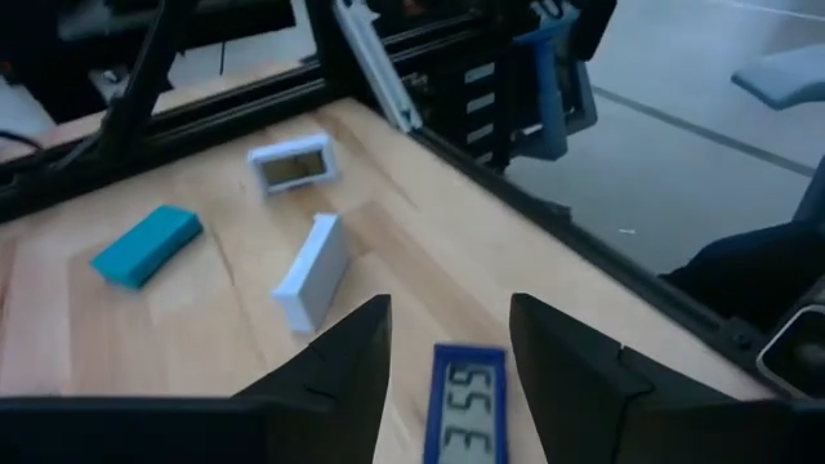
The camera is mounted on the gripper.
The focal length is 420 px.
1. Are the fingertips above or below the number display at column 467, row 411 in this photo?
Above.
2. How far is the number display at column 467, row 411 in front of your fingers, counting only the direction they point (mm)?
45mm.
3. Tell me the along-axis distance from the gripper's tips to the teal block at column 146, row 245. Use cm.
16cm.
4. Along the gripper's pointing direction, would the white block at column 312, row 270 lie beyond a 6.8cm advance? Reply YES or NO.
YES.
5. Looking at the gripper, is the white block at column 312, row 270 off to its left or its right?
Left.
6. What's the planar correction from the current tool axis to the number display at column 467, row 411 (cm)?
Right: 1cm, then down: 8cm.
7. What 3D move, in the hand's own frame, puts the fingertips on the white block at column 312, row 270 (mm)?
Left: 65mm, then down: 36mm, then forward: 103mm.
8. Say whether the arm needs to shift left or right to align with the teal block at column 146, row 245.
Left.
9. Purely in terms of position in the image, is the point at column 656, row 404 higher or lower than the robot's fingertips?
Lower.
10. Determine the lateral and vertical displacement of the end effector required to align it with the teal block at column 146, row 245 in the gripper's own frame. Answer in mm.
Left: 188mm, then down: 43mm.
